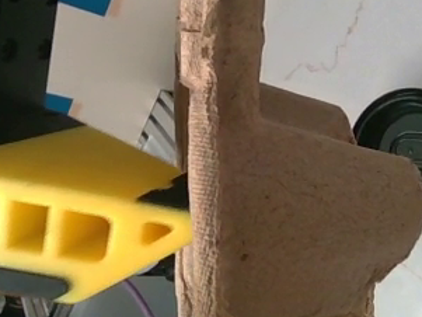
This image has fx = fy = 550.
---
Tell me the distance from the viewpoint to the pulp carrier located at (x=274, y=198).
9.2 cm
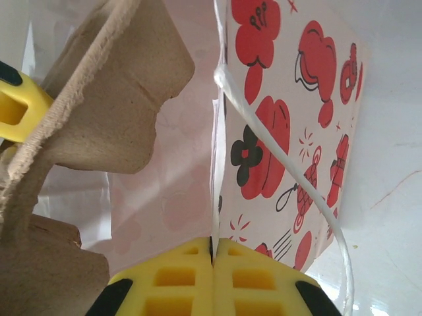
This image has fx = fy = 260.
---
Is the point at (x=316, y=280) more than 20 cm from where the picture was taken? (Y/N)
Y
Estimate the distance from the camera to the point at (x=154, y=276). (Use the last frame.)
6.6 cm
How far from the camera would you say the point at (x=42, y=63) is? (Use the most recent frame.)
32.7 cm
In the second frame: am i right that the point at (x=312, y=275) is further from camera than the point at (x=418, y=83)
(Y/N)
Y
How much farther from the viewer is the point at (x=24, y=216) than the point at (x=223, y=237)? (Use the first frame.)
3.8 cm
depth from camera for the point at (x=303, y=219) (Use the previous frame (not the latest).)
9.5 cm
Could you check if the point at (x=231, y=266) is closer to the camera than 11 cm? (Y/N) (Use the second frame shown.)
Y
